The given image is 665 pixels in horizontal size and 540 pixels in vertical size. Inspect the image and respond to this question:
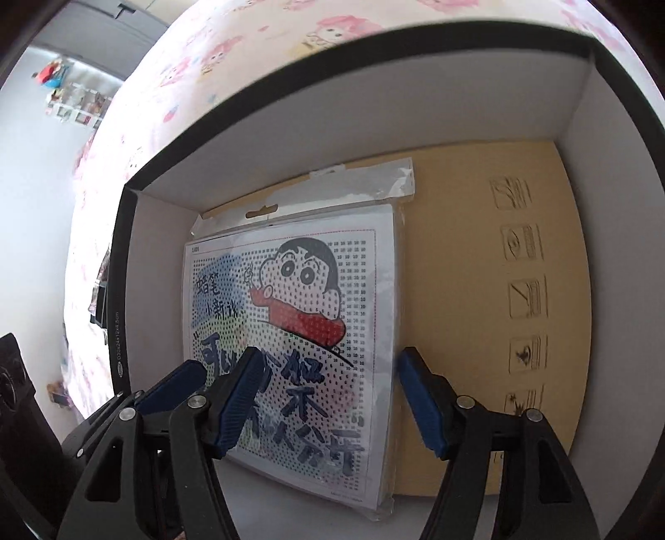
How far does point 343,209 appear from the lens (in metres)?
0.128

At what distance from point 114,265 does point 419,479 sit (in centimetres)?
26.2

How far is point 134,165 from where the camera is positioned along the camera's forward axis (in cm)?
28.5

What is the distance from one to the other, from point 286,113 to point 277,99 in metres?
0.011

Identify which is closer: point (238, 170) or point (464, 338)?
point (464, 338)

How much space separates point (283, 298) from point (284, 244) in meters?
0.031

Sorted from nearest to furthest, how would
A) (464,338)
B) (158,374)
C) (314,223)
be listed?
(464,338) < (314,223) < (158,374)

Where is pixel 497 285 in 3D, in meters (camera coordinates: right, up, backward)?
(0.077, -0.001, -0.099)

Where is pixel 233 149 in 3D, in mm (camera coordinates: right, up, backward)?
(-60, 85, -138)

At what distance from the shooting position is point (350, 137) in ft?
0.419

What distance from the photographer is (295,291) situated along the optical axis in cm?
13.6

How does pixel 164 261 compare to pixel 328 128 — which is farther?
pixel 164 261

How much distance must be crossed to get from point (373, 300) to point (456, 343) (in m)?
0.045

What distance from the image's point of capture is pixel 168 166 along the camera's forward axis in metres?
0.145

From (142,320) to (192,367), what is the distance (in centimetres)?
10.5

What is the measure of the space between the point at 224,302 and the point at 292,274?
60mm

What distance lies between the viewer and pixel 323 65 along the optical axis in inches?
3.12

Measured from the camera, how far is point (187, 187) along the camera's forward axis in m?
0.177

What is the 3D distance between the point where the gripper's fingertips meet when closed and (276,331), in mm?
33

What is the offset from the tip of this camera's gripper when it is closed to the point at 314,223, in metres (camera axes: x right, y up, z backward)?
(-0.009, 0.069, -0.005)

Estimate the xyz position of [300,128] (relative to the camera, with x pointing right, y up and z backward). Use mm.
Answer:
(-16, 86, -123)

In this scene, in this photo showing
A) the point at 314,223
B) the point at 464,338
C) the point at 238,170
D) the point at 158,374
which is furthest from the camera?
the point at 158,374

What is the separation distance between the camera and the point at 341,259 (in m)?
0.124

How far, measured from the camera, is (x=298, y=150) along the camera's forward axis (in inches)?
5.56

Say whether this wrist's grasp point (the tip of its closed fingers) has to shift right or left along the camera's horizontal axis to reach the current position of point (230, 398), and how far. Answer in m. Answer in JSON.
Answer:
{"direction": "left", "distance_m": 0.034}

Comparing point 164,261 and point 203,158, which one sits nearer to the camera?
point 203,158

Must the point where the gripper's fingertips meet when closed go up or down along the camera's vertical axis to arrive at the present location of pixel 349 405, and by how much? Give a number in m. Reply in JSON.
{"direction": "down", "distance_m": 0.022}
